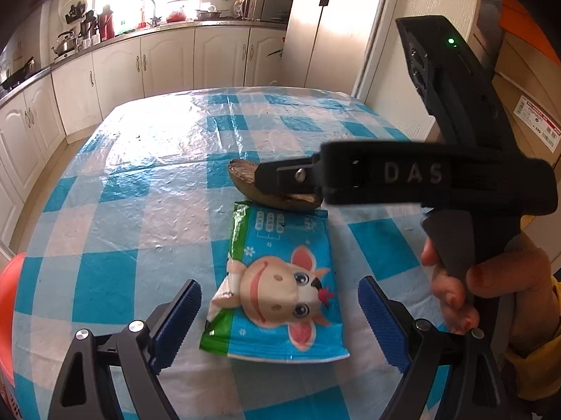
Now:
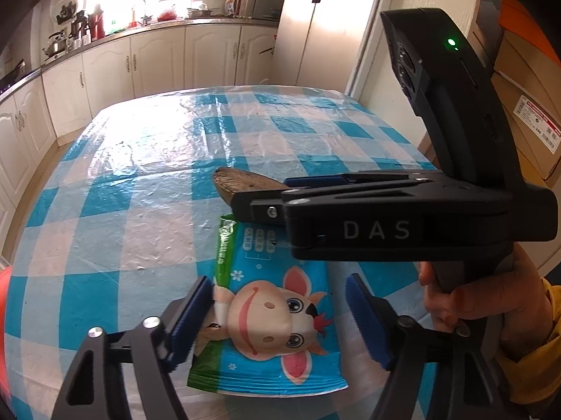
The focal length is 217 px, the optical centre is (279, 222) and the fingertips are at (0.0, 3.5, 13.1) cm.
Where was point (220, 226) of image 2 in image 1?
[234, 210]
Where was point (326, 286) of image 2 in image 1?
[330, 264]
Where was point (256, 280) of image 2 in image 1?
[266, 256]
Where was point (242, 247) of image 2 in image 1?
[254, 227]
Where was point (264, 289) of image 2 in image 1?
[273, 263]
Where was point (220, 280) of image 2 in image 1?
[234, 254]
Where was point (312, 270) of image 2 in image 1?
[317, 250]
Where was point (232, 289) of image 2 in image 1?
[245, 262]
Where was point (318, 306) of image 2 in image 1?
[322, 280]
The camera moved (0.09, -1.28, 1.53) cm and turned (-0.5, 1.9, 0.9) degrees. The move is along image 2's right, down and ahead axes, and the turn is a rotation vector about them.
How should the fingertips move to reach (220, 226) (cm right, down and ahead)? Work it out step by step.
Match in image 1: (234, 210)
Lens distortion: small
Without the rotation = (234, 210) rotated by (0.5, -1.9, -0.9) degrees = (226, 209)
Shift in y = 209 - 226 = -17 px
Pixels from centre = 209 - 222 = -13 px
Depth = (focal length · move down - pixels from centre · move ahead) / shift = (217 · (-1.28) - (-13) · 1.53) / (-17) = (-277.76 - (-19.89)) / (-17) = -257.87 / (-17) = 15.2 cm
Right of the camera = (x - centre x) · depth / focal length = (220 - 279) · 15.2 / 217 = -4.1 cm
Down from the camera = (y - centre y) · depth / focal length = (226 - 222) · 15.2 / 217 = 0.3 cm
Offset = (right, down, depth) - fingertips = (-4.1, 0.3, 15.2) - (0.0, 3.5, 13.1) = (-4.1, -3.2, 2.1) cm
Is that point where the fingertips would close? no
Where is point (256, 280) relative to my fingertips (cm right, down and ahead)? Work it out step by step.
Match in image 1: (266, 256)
Lens distortion: small
Without the rotation = (266, 256) rotated by (0.5, -1.9, -0.9) degrees = (259, 254)
Shift in y = 254 - 280 = -26 px
Pixels from centre = 254 - 222 = 32 px
Depth = (focal length · move down - pixels from centre · move ahead) / shift = (217 · (-1.28) - 32 · 1.53) / (-26) = (-277.76 - 48.96) / (-26) = -326.72 / (-26) = 12.6 cm
Right of the camera = (x - centre x) · depth / focal length = (256 - 279) · 12.6 / 217 = -1.3 cm
Down from the camera = (y - centre y) · depth / focal length = (280 - 222) · 12.6 / 217 = 3.4 cm
Offset = (right, down, depth) - fingertips = (-1.3, 3.4, 12.6) - (0.0, 3.5, 13.1) = (-1.3, -0.1, -0.5) cm
Is that point where the fingertips would close? yes
